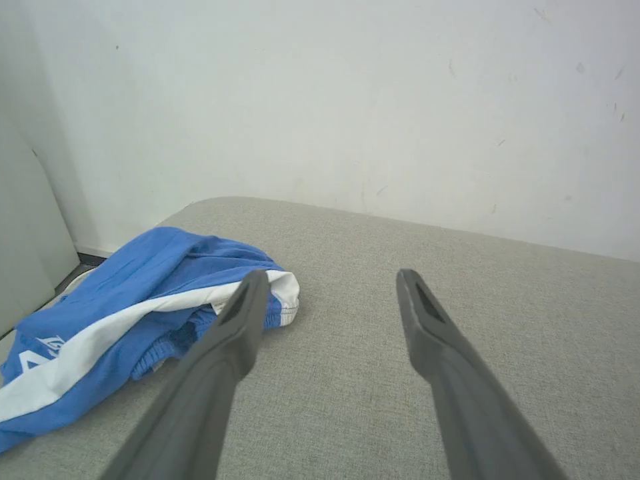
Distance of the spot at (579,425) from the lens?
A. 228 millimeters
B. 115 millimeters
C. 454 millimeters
A. 228 millimeters
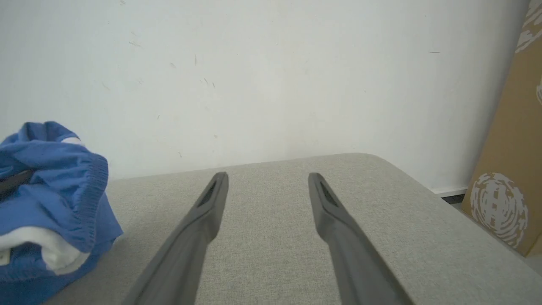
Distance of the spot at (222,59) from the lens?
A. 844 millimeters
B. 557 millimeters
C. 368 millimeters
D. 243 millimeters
B. 557 millimeters
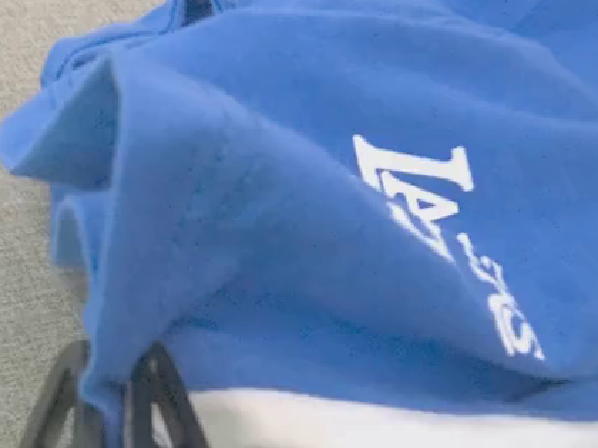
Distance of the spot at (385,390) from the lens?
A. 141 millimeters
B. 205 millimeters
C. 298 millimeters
A. 141 millimeters
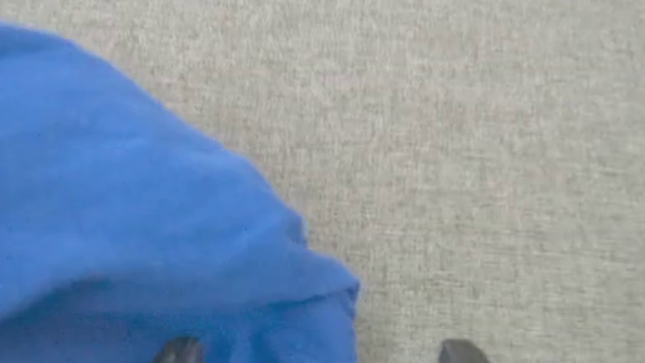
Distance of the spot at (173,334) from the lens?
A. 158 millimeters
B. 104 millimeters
B. 104 millimeters
